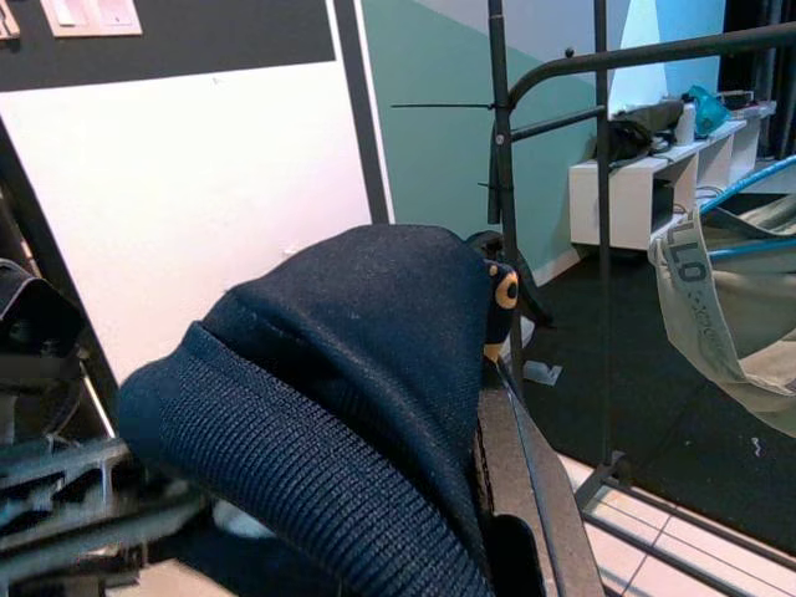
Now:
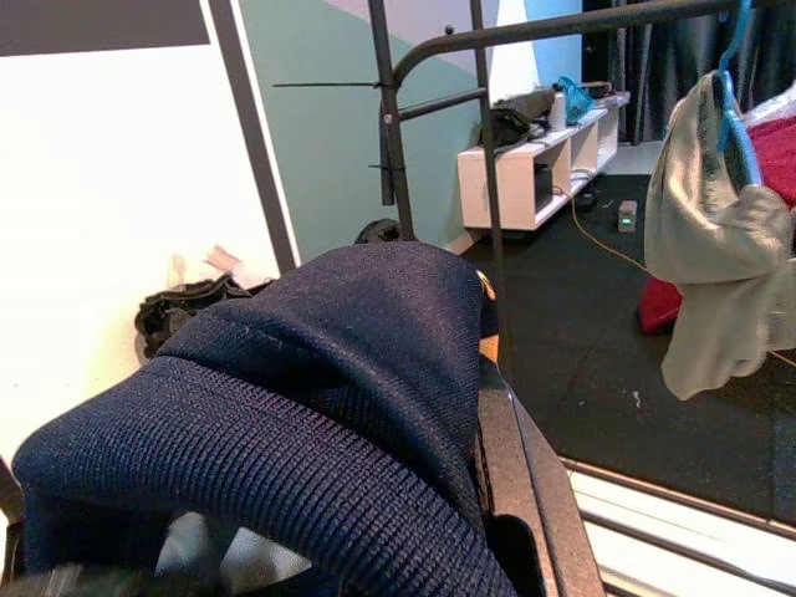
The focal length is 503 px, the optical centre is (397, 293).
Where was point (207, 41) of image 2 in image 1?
[332, 58]
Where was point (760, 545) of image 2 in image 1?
out of view
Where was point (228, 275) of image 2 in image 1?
hidden
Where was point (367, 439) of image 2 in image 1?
on the gripper
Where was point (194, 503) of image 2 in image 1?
on the gripper
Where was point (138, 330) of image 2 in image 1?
hidden
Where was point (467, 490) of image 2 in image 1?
on the gripper
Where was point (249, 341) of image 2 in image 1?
on the gripper
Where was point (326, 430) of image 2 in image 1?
on the gripper
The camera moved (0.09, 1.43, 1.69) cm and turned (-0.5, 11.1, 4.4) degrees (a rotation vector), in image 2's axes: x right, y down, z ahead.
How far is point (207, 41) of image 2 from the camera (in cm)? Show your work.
In image 1: (332, 58)
Lens distortion: small
With the camera's turn undone = (332, 58) rotated by (0.5, -11.1, -4.4) degrees = (209, 51)
Disparity in y = 51 - 41 = 10 px
Pixels from centre = 51 - 293 = -242 px
Depth = (focal length * move down - pixels from centre * move ahead) / disparity = (503 * 1.43 - (-242) * 1.69) / 10 = (719.29 - (-408.98)) / 10 = 1128.27 / 10 = 112.8 cm
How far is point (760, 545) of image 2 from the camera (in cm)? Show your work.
In image 1: out of view, so can't triangulate
Depth by eye: about 86.1 cm
